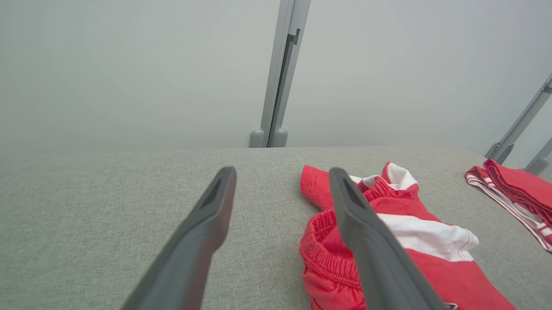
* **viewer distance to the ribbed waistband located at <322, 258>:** 18cm.
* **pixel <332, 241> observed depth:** 19cm.
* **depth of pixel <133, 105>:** 57cm.
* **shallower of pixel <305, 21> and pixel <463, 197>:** Pixel <463, 197>.
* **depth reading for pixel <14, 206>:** 25cm.
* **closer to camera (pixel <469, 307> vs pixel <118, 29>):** Pixel <469, 307>.
